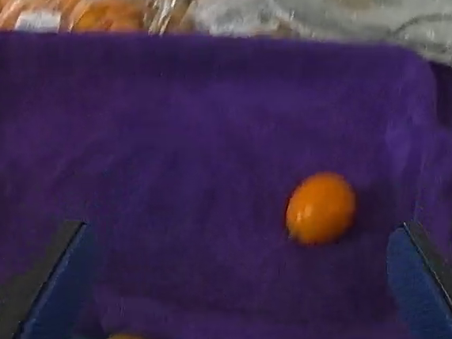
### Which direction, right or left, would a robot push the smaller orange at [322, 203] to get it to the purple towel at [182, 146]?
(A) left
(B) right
(A)

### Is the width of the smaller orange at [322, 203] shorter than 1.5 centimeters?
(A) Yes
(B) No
(B)

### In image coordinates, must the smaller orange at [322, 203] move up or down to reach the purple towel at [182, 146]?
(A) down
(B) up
(B)

